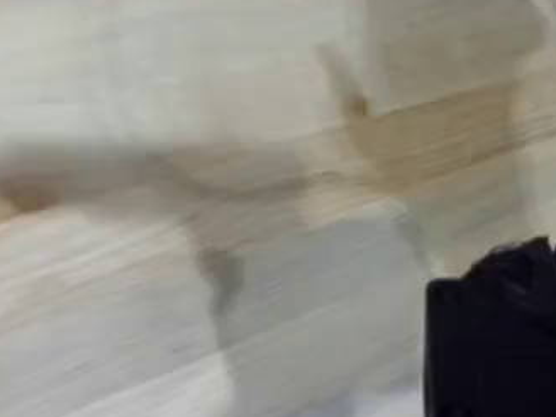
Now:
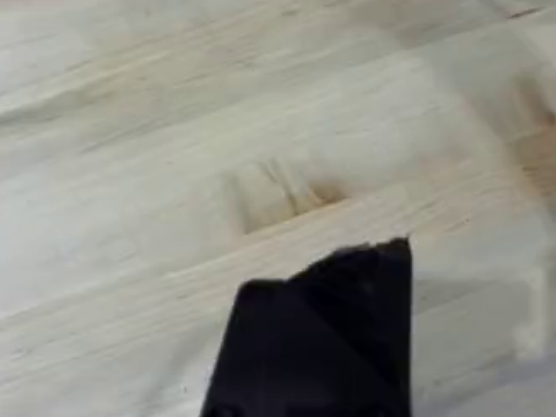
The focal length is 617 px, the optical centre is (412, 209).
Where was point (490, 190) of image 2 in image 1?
[278, 200]
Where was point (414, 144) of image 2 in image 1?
[171, 129]
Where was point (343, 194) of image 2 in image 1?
[51, 199]
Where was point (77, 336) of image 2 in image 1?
out of view
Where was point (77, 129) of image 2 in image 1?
out of view
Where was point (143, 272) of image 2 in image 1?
out of view
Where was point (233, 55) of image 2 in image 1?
out of view
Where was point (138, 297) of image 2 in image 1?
out of view
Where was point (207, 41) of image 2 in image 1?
out of view
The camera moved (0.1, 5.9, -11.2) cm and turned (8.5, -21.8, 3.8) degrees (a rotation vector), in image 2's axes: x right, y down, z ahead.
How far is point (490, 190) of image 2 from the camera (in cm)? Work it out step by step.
In image 1: (278, 200)
Lens distortion: small
Without the rotation = (278, 200) rotated by (-8.5, 21.8, -3.8) degrees = (519, 294)
Disparity in y = 294 - 190 = 104 px
Pixels from centre = 294 - 209 = 85 px
Depth = (focal length * move down - pixels from centre * move ahead) / disparity = (617 * 5.9 - 85 * (-11.2)) / 104 = (3640.3 - (-952)) / 104 = 4592.3 / 104 = 44.2 cm
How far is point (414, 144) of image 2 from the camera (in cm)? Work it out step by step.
In image 1: (171, 129)
Lens distortion: small
Without the rotation = (171, 129) rotated by (-8.5, 21.8, -3.8) degrees = (417, 232)
Disparity in y = 232 - 144 = 88 px
Pixels from centre = 232 - 209 = 23 px
Depth = (focal length * move down - pixels from centre * move ahead) / disparity = (617 * 5.9 - 23 * (-11.2)) / 88 = (3640.3 - (-257.6)) / 88 = 3897.9 / 88 = 44.3 cm
